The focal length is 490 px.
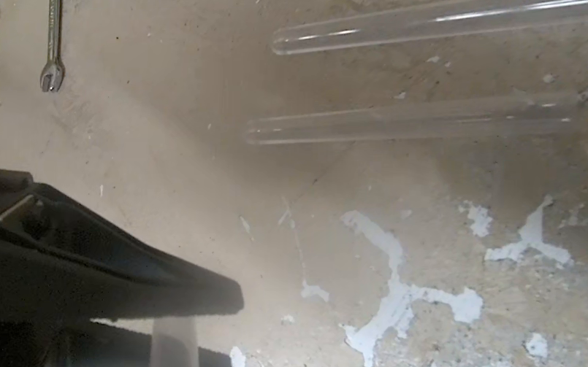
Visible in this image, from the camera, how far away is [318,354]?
0.25m

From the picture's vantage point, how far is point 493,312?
0.23 meters

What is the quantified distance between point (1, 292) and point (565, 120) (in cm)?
22.0

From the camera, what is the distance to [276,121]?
29.2 cm

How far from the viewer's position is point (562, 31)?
0.24 m

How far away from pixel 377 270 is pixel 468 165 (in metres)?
0.06

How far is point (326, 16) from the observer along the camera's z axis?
0.29 m

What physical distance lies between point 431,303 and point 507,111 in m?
0.08

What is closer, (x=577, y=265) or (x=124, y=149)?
(x=577, y=265)

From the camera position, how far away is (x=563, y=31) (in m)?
0.24

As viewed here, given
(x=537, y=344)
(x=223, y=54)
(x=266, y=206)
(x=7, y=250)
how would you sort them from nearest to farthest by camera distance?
(x=7, y=250), (x=537, y=344), (x=266, y=206), (x=223, y=54)

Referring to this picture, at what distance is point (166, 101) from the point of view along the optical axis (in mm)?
335

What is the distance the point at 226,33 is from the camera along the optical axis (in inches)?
12.70

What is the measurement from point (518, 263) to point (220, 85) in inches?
7.27

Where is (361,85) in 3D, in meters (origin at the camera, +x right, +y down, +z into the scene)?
(0.031, -0.046, 0.274)

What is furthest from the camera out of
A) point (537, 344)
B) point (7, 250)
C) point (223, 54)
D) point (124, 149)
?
point (124, 149)

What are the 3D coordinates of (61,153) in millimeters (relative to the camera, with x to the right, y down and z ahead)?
(-193, -25, 380)

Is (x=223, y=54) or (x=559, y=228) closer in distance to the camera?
(x=559, y=228)

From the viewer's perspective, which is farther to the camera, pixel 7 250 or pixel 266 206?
pixel 266 206

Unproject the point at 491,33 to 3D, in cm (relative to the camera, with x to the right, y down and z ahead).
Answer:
(8.1, -6.1, 25.2)

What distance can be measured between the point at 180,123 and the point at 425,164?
15.5 cm

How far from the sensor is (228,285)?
14.6 centimetres

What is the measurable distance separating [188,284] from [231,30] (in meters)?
0.22
